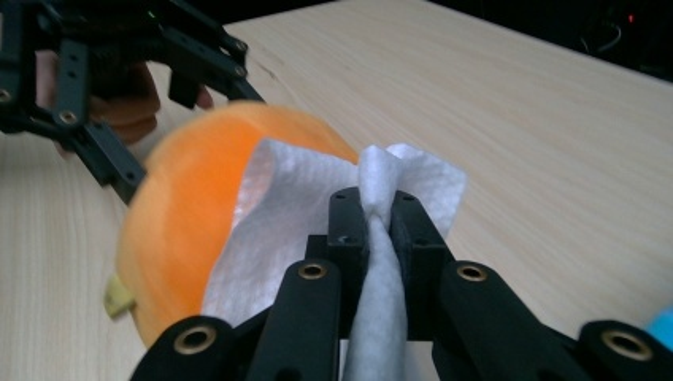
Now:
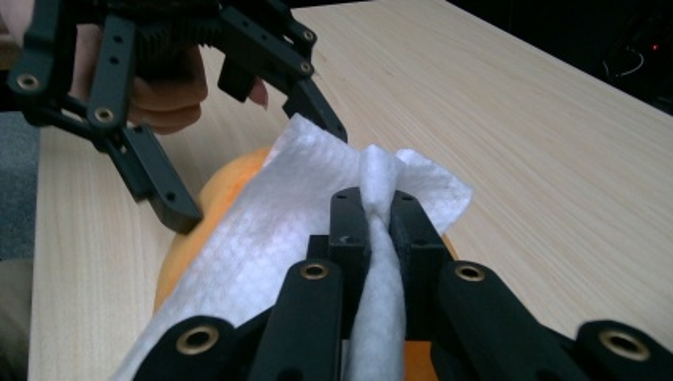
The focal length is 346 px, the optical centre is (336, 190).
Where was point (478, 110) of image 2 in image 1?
[439, 91]
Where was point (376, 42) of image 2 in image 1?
[335, 40]
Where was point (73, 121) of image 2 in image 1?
moved
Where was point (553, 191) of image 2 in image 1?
[518, 159]
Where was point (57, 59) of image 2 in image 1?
moved
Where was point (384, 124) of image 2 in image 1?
[342, 116]
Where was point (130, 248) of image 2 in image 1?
[77, 268]
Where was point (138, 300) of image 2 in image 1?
[81, 319]
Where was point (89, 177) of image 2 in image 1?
[38, 202]
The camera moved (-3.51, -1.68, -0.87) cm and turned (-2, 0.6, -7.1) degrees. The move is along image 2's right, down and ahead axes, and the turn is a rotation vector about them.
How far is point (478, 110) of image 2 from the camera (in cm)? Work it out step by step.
Match in image 1: (439, 91)
Lens distortion: small
Corrected for the turn = (439, 91) rotated by (2, -0.6, 7.1) degrees = (448, 92)
Shift in x = 448 - 478 = -30 px
Pixels from centre = 448 - 336 = 112 px
Depth = (focal length · move right - pixels from centre · move ahead) / shift = (346 · (-3.51) - 112 · (-0.87)) / (-30) = (-1214.46 - (-97.44)) / (-30) = -1117.02 / (-30) = 37.2 cm
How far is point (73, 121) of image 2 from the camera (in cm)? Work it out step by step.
Match in image 1: it moved, so can't triangulate
Estimated depth ≈ 11.8 cm
